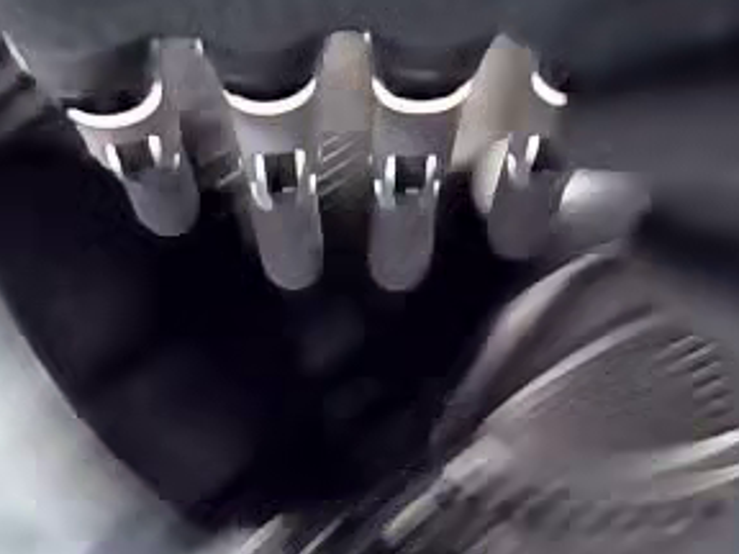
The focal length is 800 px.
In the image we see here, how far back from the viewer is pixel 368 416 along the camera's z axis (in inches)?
6.87

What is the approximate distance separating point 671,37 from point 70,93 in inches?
2.92

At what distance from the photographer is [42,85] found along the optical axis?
101 mm

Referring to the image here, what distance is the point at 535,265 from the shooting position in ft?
0.521

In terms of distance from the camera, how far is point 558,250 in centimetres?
17.6

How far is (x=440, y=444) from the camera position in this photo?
0.566 ft

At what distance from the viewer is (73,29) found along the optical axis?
8.3 centimetres

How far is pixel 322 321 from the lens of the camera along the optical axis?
17.2 centimetres

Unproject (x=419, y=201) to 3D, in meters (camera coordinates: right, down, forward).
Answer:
(0.009, -0.013, 0.149)

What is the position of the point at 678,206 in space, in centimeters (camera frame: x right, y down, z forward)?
(2.4, -0.5, 6.6)

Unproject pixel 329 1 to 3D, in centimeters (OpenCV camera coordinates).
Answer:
(-0.3, -2.2, 7.2)

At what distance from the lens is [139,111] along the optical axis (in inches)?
4.82

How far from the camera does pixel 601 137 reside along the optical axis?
69 mm
